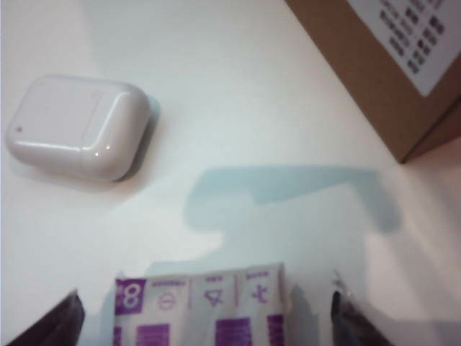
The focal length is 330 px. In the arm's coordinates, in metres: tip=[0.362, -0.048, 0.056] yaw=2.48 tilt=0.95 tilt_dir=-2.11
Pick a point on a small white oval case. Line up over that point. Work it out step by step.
Small white oval case: at (75, 126)
Going straight down, the gripper lands at: (204, 304)
Gap right in the image ~ -0.055 m
Gap up in the image ~ 0.064 m
Image right, in the arm's axes = (cos(yaw), sin(yaw)) = (cos(2.48), sin(2.48)) = (-0.789, 0.614)
Image up, in the arm's axes = (-sin(yaw), cos(yaw)) = (-0.614, -0.789)
Move = gap right * image right + gap up * image up = -0.055 * (-0.789, 0.614) + 0.064 * (-0.614, -0.789) = (0.004, -0.084) m
New position = tip + move = (0.362, -0.048) + (0.004, -0.084) = (0.366, -0.132) m
Distance to move = sqrt(0.004**2 + (-0.084)**2) = 0.084 m
Lined up before the move (within 0.02 m)? 0.084 >= 0.02, so no
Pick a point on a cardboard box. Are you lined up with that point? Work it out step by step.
Cardboard box: at (413, 122)
Going straight down, the gripper lands at: (204, 304)
Gap right in the image ~ 0.068 m
Gap up in the image ~ 0.058 m
Image right, in the arm's axes = (cos(yaw), sin(yaw)) = (cos(2.48), sin(2.48)) = (-0.789, 0.614)
Image up, in the arm's axes = (-sin(yaw), cos(yaw)) = (-0.614, -0.789)
Move = gap right * image right + gap up * image up = 0.068 * (-0.789, 0.614) + 0.058 * (-0.614, -0.789) = (-0.089, -0.004) m
New position = tip + move = (0.362, -0.048) + (-0.089, -0.004) = (0.273, -0.052) m
Distance to move = sqrt((-0.089)**2 + (-0.004)**2) = 0.089 m
Lined up (within 0.02 m)? 0.089 >= 0.02, so no
